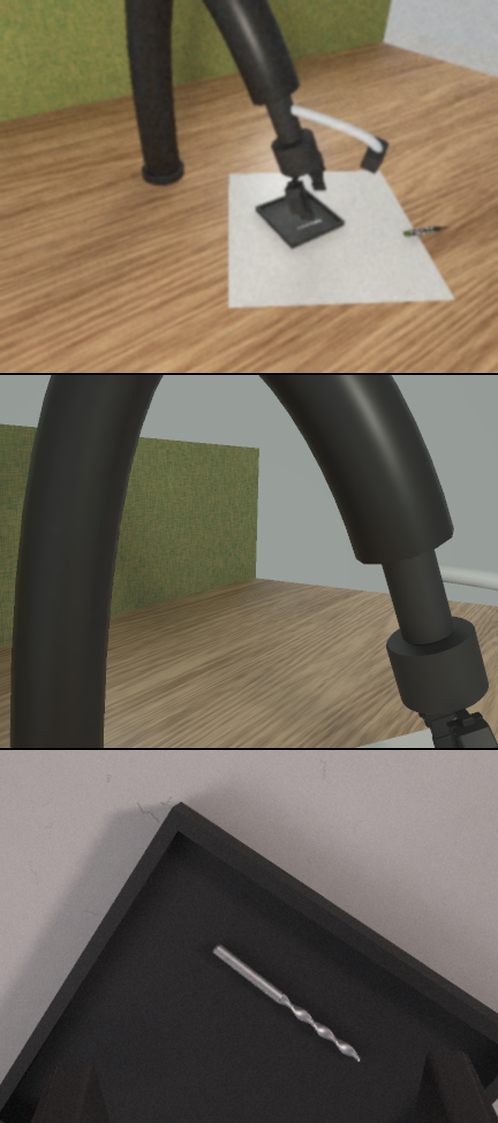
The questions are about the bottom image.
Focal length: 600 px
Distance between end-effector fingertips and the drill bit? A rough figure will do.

I estimate 0.04 meters.

